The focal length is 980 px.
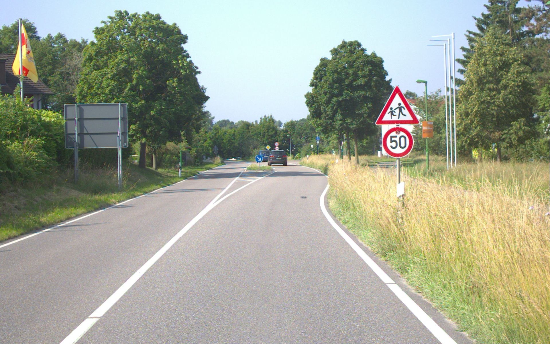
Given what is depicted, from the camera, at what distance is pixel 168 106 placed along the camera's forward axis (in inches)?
2384

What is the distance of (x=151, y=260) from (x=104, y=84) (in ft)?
156

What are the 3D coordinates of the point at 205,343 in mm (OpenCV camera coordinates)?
(-541, 1387, 7818)

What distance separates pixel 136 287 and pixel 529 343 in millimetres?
5173

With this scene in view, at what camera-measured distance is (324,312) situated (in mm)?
9409

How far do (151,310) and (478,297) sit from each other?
3087 millimetres

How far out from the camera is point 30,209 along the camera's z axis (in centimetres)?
2565

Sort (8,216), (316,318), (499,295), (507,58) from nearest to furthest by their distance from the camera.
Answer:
(499,295), (316,318), (8,216), (507,58)

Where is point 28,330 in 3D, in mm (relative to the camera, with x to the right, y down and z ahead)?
(-2098, 1377, 8412)

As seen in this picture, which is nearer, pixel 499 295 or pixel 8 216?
pixel 499 295

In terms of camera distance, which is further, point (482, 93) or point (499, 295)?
point (482, 93)

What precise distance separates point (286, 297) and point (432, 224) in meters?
3.09

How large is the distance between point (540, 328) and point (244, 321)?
2.93m

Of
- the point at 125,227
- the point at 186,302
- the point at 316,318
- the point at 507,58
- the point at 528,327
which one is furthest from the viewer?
the point at 507,58

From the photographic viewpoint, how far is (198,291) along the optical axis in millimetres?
10715

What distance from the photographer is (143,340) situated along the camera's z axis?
313 inches

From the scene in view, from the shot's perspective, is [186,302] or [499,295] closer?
[499,295]

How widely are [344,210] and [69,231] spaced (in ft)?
25.1

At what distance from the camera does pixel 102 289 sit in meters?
10.9

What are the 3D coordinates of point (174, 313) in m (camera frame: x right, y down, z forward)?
(-0.92, 1.35, 9.17)

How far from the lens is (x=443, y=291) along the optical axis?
1001cm

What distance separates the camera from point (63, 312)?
30.6ft

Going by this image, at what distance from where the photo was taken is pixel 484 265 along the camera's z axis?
879 cm
